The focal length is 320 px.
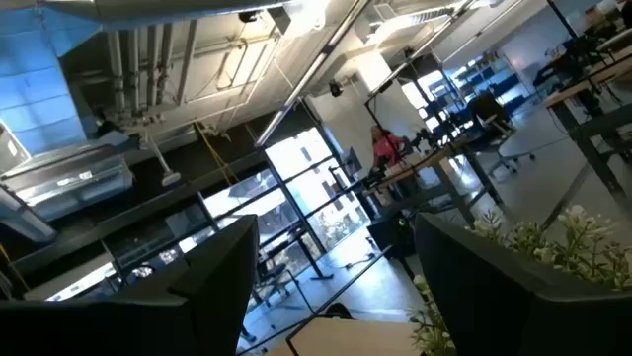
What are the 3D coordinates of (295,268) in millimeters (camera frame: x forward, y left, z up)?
(4096, 244, -1150)

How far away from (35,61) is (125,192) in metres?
2.542

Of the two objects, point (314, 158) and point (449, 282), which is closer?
point (449, 282)

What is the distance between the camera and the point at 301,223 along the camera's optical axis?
423.7 cm

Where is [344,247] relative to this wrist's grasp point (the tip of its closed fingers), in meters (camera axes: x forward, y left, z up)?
(4.262, -0.386, -0.926)

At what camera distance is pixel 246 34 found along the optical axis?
292.0 centimetres

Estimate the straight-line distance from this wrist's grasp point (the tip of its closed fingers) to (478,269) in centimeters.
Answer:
4.5

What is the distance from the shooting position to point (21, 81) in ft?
5.569

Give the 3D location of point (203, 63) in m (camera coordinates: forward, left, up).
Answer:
(2.952, 1.024, 1.052)

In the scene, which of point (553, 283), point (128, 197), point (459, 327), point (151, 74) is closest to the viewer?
point (553, 283)

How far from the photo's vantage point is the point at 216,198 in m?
4.119

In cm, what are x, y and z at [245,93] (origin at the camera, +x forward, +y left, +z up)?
(373.8, 80.9, 98.3)

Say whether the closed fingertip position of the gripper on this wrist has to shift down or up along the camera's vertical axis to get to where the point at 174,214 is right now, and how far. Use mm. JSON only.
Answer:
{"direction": "down", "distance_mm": 426}

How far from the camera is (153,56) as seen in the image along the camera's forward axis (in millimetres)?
2461

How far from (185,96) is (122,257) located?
6.643ft

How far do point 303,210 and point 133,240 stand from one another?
2.094m

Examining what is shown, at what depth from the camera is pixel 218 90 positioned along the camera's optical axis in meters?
3.434

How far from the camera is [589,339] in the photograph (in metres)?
0.047

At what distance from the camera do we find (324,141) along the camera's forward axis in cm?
463.3

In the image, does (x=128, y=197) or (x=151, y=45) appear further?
(x=128, y=197)

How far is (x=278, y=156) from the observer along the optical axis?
174.23 inches

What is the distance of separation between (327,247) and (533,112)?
3237 mm

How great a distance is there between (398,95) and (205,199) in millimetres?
2920

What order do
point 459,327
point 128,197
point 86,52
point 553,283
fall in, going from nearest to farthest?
point 553,283 → point 459,327 → point 86,52 → point 128,197

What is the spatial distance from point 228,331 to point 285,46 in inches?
140.09

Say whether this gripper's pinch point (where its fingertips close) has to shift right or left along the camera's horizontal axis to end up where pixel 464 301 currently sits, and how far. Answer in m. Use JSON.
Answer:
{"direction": "right", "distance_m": 0.026}

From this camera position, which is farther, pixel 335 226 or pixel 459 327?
pixel 335 226
